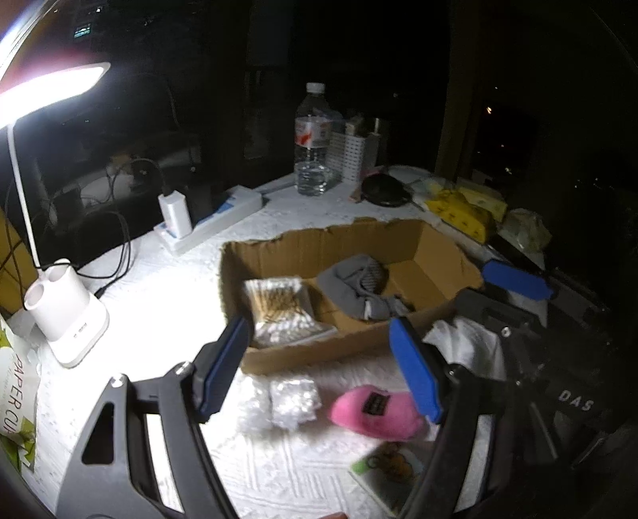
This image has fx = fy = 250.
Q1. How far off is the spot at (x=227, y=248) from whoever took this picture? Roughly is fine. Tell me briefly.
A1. 9 in from the camera.

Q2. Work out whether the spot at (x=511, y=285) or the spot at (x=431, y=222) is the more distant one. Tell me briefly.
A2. The spot at (x=431, y=222), I'd say.

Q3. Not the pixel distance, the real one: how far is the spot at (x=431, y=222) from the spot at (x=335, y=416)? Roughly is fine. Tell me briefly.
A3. About 16 in apart.

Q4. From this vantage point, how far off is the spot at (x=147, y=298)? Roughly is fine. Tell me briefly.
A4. 10 in.

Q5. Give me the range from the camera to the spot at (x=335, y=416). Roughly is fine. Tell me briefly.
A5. 6 in, roughly.

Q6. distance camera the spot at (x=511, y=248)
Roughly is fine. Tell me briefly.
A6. Around 15 in.

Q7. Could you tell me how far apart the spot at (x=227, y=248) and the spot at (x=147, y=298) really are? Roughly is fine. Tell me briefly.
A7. I get 5 in.

